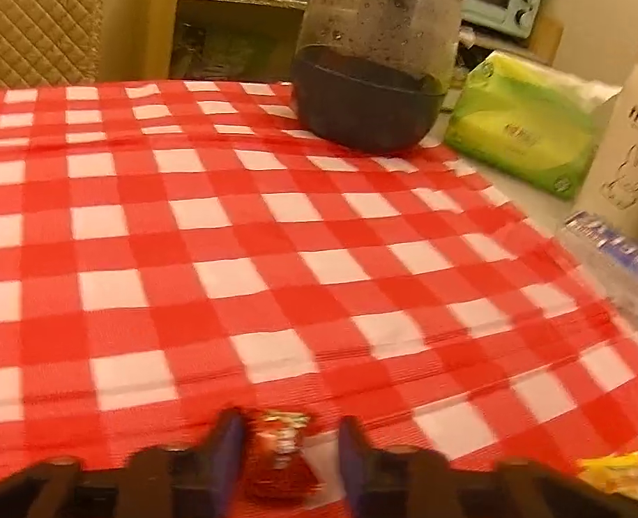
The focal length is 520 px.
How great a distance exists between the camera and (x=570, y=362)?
241 millimetres

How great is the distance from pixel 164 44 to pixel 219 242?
727mm

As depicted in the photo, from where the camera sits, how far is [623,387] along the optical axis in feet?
0.765

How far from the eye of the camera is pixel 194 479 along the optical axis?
92mm

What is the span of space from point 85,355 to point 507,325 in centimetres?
20.0

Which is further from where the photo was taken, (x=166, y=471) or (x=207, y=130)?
(x=207, y=130)

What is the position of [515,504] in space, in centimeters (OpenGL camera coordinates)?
(3.4, -4.1, -7.7)

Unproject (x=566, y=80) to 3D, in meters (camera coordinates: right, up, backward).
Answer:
(0.240, 0.176, -0.443)

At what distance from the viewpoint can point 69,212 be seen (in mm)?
255

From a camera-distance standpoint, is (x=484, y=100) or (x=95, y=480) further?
(x=484, y=100)

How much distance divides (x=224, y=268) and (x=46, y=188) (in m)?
0.123

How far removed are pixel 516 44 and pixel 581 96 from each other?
880 millimetres

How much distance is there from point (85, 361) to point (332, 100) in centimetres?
28.2

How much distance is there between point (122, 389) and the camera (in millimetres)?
173

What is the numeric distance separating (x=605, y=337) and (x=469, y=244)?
0.103 meters

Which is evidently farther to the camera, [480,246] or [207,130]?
[207,130]

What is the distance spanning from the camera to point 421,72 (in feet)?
1.235

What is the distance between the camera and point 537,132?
0.443 metres

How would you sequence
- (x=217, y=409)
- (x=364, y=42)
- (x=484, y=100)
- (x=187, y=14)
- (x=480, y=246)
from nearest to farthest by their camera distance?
(x=217, y=409), (x=480, y=246), (x=364, y=42), (x=484, y=100), (x=187, y=14)

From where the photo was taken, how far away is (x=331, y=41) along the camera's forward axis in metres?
0.371

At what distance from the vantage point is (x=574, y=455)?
19.2cm

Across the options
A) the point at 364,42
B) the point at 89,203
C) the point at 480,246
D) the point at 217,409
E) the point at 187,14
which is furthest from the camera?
the point at 187,14

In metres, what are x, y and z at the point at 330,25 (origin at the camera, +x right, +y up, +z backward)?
(0.010, 0.178, -0.368)
